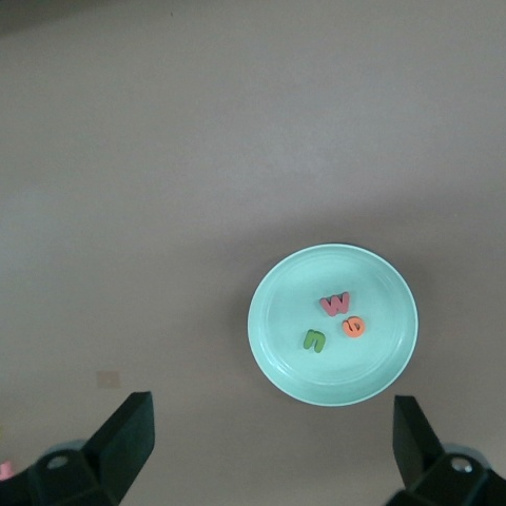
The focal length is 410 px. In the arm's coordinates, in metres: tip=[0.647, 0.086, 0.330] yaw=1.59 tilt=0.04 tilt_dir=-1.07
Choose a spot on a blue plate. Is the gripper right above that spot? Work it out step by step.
Blue plate: pixel (345, 373)
Going straight down, the gripper lands at: (303, 267)
Gap right in the picture: about 0.050 m
Gap up in the picture: about -0.135 m
Picture right, in the arm's axes = (cos(yaw), sin(yaw)) = (cos(1.59), sin(1.59)) = (-0.019, 1.000)
Picture up, in the arm's axes = (-sin(yaw), cos(yaw)) = (-1.000, -0.019)
Move = gap right * picture right + gap up * picture up = 0.050 * (-0.019, 1.000) + (-0.135) * (-1.000, -0.019) = (0.134, 0.053) m
Target = tip + move = (0.647, 0.086) + (0.134, 0.053) = (0.781, 0.139) m
Distance to move = sqrt(0.134^2 + 0.053^2) = 0.144 m
Lined up (within 0.02 m)? 0.144 >= 0.02, so no
